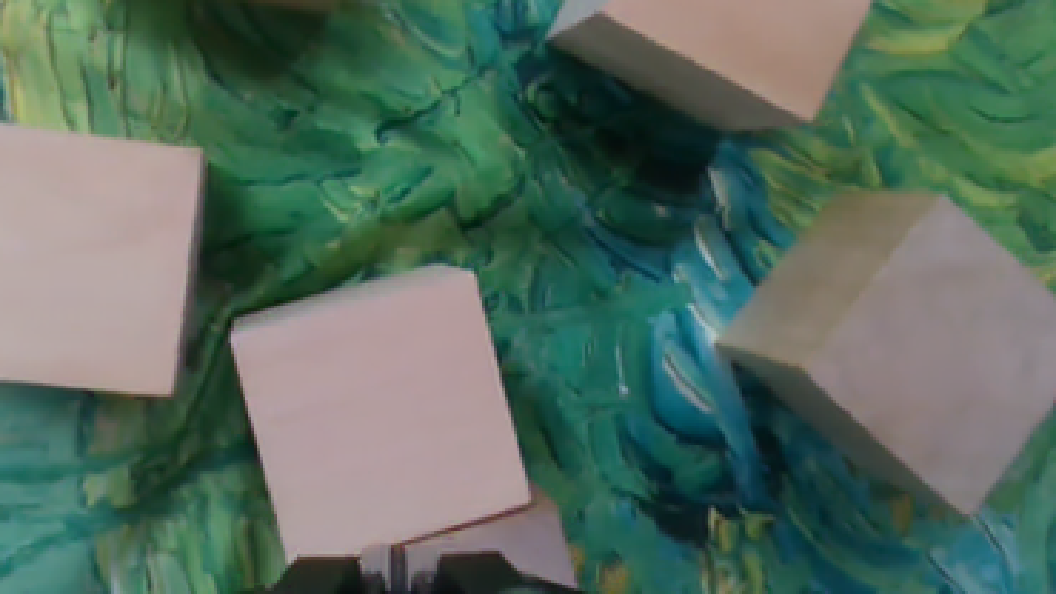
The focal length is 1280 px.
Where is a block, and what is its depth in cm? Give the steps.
Pixel: (906, 332)
Edge pixels: (798, 244), (1028, 436)
Apparent size = √((1028 − 798)² + (436 − 244)²) = 300 px
Real size ≈ 7.7 cm
Depth = focal length × real size ÷ apparent size = 1280 × 7.7 ÷ 300 = 32.9 cm
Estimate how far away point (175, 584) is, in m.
0.35
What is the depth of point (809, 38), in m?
0.32
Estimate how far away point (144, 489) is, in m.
0.35
